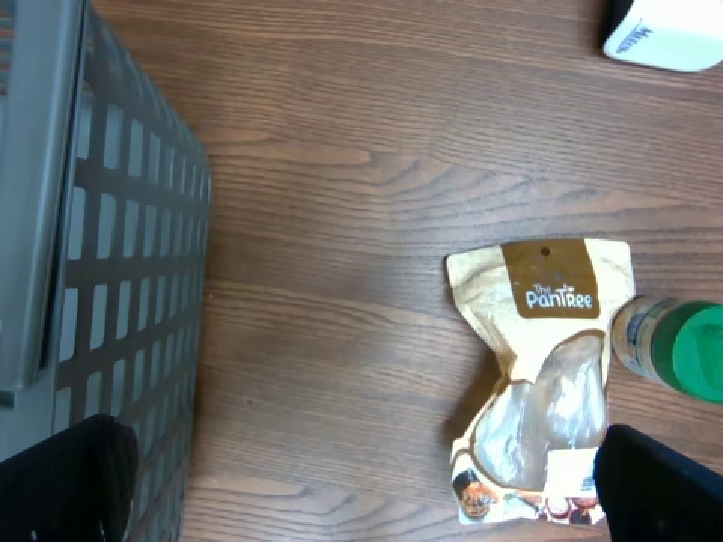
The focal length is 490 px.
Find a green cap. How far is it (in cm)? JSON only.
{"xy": [713, 344], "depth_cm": 32.0}
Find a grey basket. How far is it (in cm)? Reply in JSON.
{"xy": [44, 173], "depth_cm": 12.7}
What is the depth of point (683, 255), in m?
0.40
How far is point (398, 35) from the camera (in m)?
0.40
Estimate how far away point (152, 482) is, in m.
0.28
